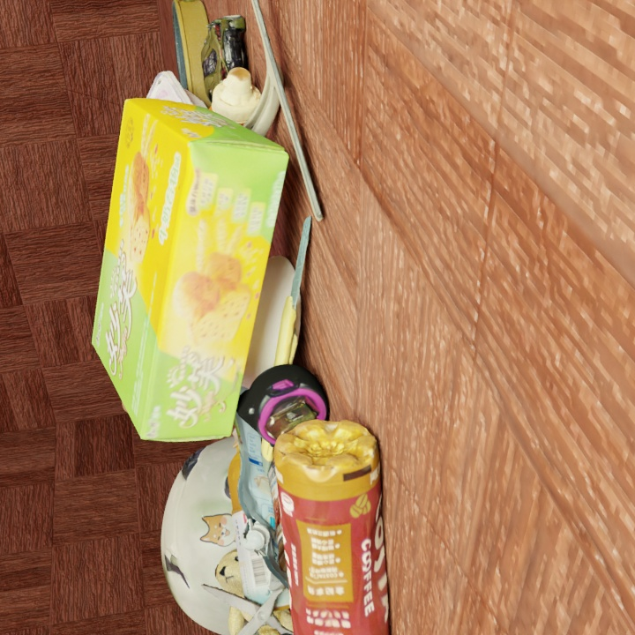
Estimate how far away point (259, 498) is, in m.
0.726
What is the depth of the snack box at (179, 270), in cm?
58.5
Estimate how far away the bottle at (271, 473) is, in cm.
67.8
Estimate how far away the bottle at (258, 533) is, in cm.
84.8
